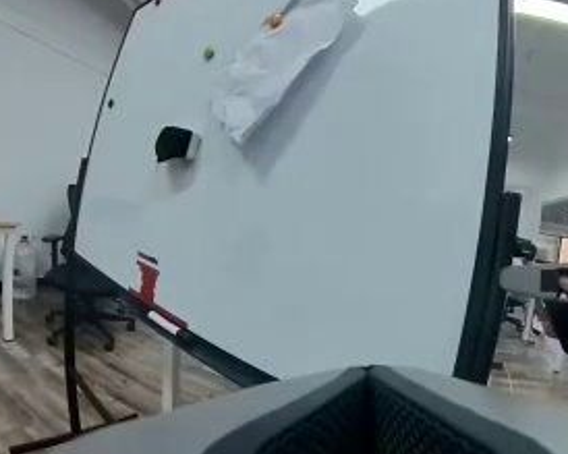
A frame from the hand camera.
The direct distance between the whiteboard at 332,171 and the point at 154,316 works out to 49 cm.
The distance from the point at 432,96 to the point at 112,392 is 203 cm.
By my estimate, the point at 154,316 is 65 cm from the camera.
The distance from the camera to the point at 185,251 is 61 cm.
The Euclidean distance from the point at 187,245 to the point at 212,139 measures 20 cm.
Looking through the camera, the whiteboard at 332,171 is about 42 cm away.
The range from the camera to the point at 112,392 is 162 cm.
Going straight from the point at 417,324 to the point at 185,251 covers 44 cm.
